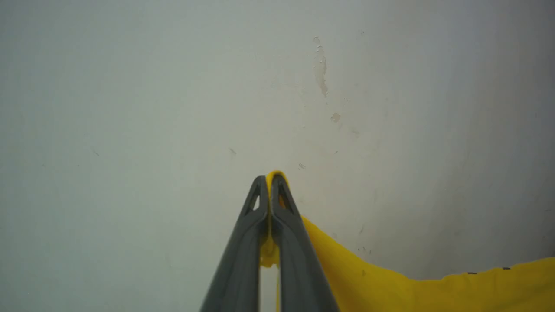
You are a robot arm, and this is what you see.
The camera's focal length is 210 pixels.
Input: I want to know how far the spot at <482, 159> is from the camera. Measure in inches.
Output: 18 inches
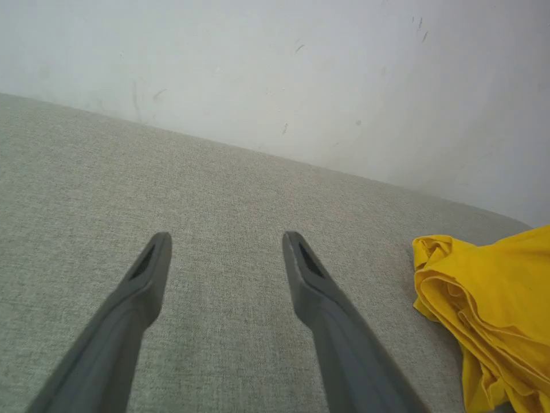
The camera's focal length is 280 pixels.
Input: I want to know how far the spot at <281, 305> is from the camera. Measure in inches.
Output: 8 inches
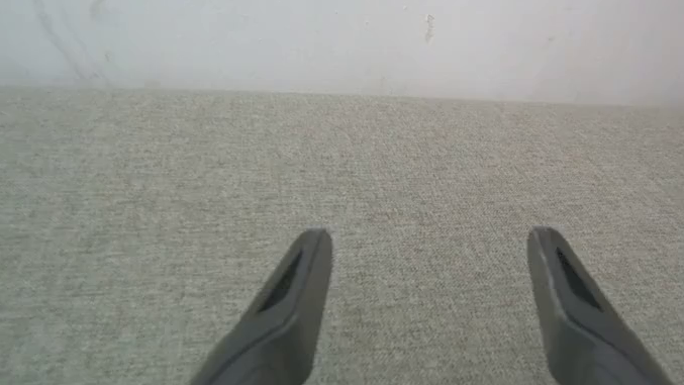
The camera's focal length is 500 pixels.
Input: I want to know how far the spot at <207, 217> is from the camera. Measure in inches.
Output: 7 inches
